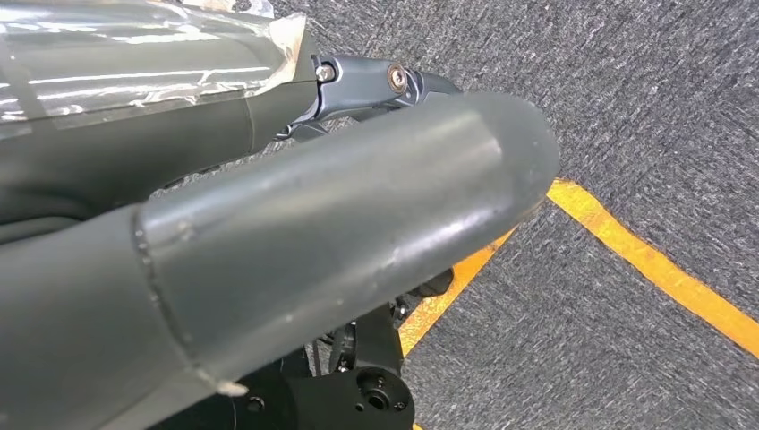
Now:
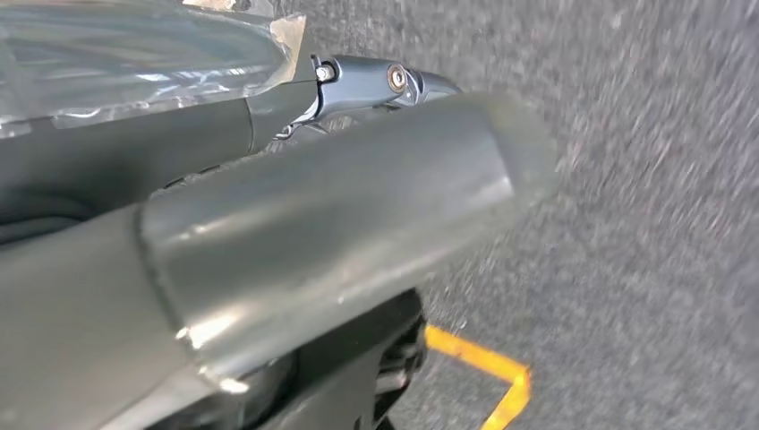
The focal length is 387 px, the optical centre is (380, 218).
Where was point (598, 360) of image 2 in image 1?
out of view
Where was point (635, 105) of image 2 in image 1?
[636, 273]
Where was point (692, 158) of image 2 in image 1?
[673, 332]
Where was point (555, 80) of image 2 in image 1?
[574, 230]
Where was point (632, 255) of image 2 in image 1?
[598, 400]
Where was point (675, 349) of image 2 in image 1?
out of view
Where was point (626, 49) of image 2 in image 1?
[642, 225]
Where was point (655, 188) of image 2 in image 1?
[635, 348]
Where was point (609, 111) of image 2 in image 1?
[613, 271]
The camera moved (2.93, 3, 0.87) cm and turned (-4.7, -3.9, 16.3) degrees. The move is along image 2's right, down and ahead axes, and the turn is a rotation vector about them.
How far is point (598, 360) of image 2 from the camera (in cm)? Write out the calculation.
In image 1: out of view, so can't triangulate
Estimated depth: about 28.9 cm
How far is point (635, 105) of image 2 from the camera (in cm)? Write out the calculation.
In image 1: (636, 273)
Lens distortion: small
With the camera's turn undone = (636, 273) rotated by (4.7, 3.9, -16.3) degrees = (676, 162)
Parallax in y = 162 - 105 = 57 px
Pixels from centre = 162 - 218 = -56 px
Depth = (focal length * move down - pixels from centre * move ahead) / parallax = (387 * 3 - (-56) * 0.87) / 57 = (1161 - (-48.72)) / 57 = 1209.72 / 57 = 21.2 cm
